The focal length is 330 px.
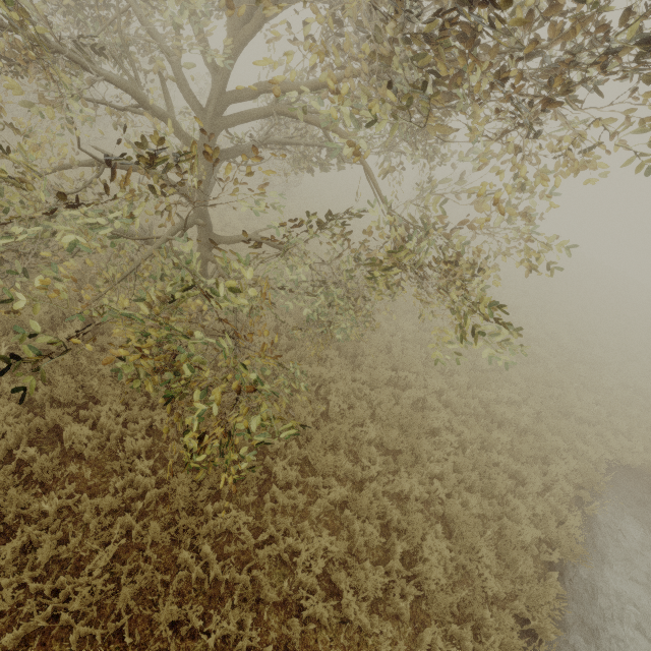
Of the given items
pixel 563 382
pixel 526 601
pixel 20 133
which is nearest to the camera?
pixel 20 133

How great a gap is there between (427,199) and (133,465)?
22.8 ft

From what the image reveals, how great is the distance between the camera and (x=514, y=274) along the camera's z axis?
22.9 meters

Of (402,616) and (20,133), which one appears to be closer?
(20,133)

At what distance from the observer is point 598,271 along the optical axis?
33.0 m

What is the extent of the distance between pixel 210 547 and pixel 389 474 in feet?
13.4

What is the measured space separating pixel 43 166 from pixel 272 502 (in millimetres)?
14940

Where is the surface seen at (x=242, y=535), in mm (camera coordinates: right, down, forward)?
(-1369, 3469, 5375)

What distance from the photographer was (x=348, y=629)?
5141 mm

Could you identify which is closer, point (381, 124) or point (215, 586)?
point (381, 124)

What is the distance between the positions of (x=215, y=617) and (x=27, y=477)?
3731mm

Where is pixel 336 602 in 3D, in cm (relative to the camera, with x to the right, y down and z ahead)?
(16, 418, 491)

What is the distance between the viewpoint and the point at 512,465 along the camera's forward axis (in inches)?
337

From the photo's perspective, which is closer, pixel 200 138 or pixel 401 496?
pixel 200 138

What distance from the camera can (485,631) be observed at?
555cm

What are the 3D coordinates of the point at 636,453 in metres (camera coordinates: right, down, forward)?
(10.85, 4.46, 11.37)

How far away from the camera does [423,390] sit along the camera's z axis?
31.2 feet

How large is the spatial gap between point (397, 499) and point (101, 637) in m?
5.33

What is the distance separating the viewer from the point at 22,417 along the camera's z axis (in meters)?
5.66

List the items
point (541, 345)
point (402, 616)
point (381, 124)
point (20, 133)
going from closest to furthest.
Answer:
point (381, 124) < point (20, 133) < point (402, 616) < point (541, 345)

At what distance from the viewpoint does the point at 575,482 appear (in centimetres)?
892
